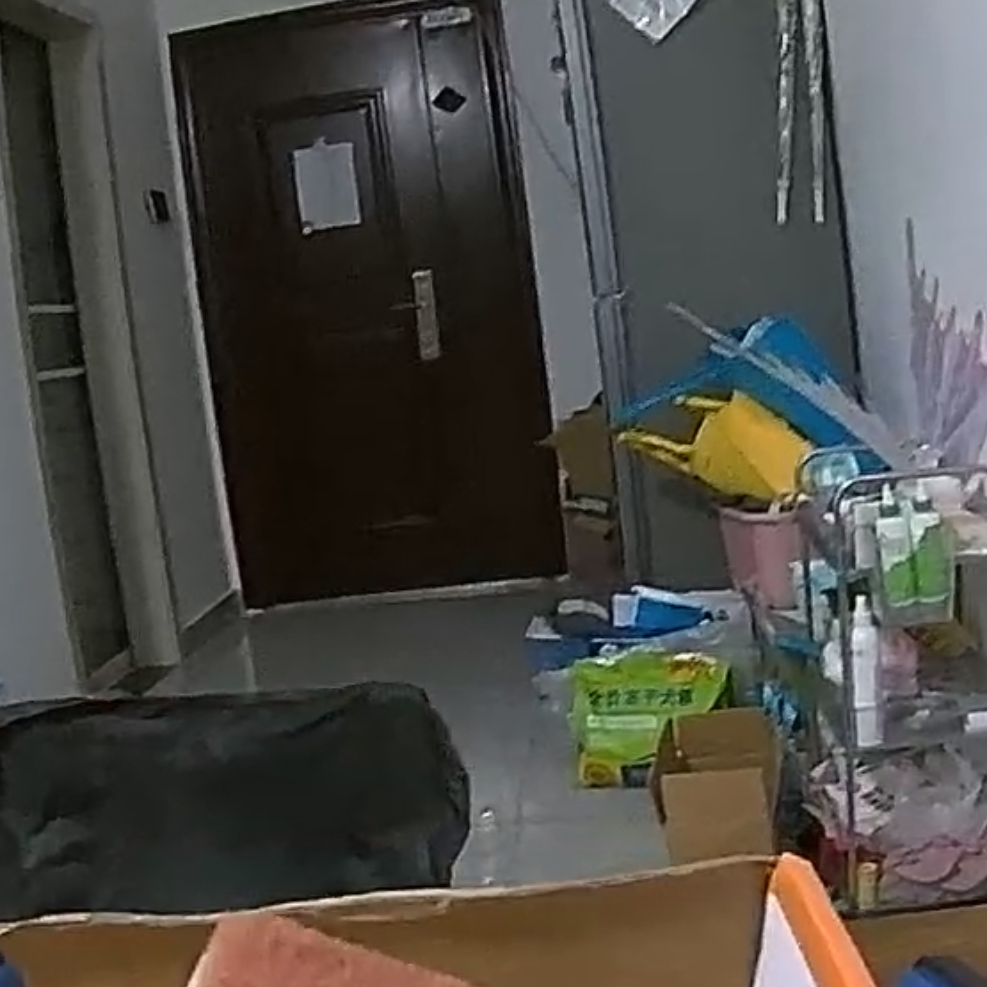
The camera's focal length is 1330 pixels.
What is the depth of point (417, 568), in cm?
472.9
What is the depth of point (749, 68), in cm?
256.4
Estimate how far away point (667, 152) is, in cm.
262.8
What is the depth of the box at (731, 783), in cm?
197.4
